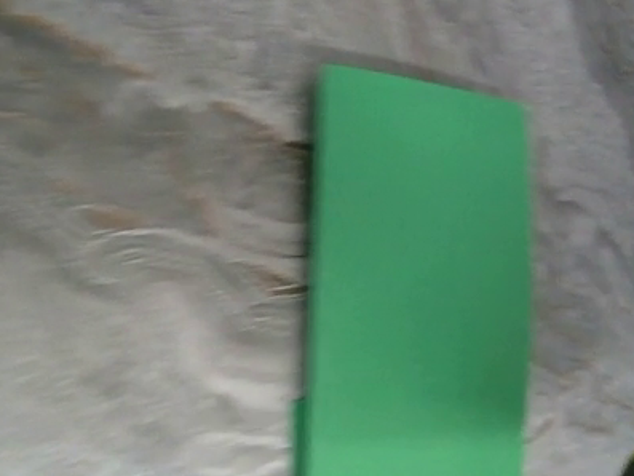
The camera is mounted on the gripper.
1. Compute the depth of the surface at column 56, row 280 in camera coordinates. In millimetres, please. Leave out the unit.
140
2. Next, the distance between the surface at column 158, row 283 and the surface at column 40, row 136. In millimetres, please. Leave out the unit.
45
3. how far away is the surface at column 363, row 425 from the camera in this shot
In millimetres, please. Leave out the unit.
201
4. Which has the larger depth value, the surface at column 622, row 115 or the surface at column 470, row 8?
surface at column 622, row 115
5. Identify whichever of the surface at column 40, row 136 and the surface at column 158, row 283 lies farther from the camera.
surface at column 158, row 283
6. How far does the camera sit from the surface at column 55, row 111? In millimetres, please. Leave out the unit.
139
